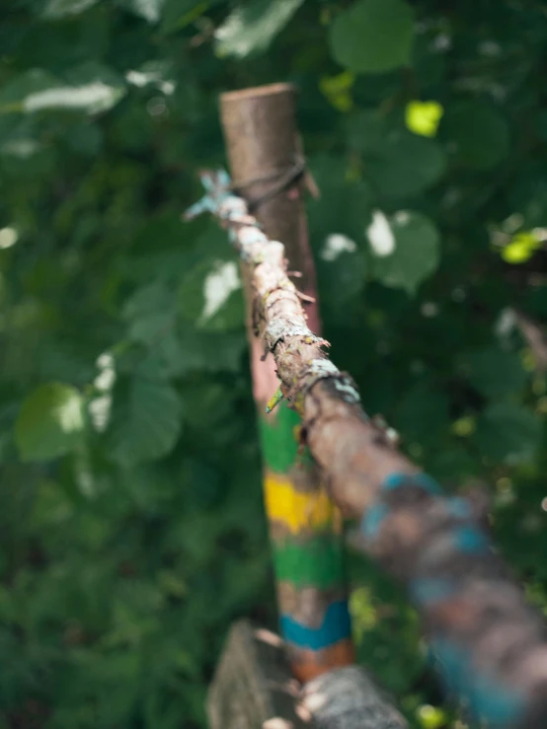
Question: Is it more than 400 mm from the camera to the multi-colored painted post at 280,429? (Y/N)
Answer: Y

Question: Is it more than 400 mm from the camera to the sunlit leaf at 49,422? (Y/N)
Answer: Y

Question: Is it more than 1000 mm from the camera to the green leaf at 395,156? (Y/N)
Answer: N

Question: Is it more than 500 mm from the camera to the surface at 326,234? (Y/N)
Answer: Y

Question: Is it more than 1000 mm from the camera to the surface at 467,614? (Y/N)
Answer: N

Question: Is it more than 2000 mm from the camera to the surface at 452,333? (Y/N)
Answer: N

